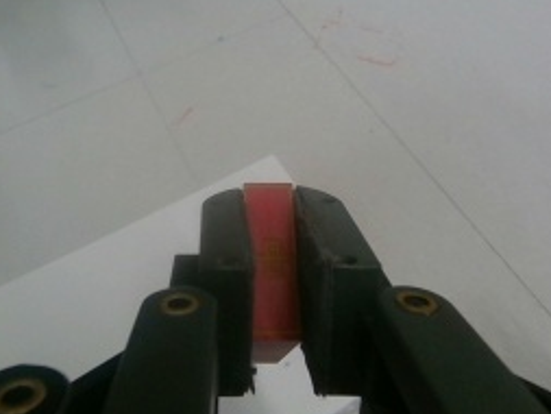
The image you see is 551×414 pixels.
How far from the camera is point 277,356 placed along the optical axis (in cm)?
9.9

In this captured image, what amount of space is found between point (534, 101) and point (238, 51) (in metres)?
0.146

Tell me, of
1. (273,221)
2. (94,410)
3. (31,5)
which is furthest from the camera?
(31,5)

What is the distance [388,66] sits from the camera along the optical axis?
0.245 metres

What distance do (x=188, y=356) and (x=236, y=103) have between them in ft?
0.624

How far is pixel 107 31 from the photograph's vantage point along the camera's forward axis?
266 mm

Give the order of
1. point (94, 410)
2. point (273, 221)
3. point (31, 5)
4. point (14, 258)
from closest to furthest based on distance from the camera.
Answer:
point (94, 410), point (273, 221), point (14, 258), point (31, 5)

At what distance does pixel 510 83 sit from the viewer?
0.237 m

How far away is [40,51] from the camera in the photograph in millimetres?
261

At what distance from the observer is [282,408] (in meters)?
0.165

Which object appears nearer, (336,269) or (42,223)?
(336,269)

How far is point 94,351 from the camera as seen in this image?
175 millimetres

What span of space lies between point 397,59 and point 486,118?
0.053 meters

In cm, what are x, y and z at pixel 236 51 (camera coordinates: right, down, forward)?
(-2.2, -8.4, 25.5)

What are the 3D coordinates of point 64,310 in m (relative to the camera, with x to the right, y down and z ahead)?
(-0.085, 0.042, 0.183)

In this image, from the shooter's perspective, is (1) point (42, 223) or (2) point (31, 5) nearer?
(1) point (42, 223)

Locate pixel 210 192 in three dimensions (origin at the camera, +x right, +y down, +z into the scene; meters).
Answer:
(-0.030, -0.006, 0.210)

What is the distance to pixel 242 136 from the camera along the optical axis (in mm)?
226

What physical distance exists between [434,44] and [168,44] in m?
0.141

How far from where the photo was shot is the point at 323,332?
80 millimetres

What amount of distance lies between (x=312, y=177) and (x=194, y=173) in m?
0.054

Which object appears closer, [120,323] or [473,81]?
[120,323]

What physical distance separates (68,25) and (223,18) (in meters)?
0.094
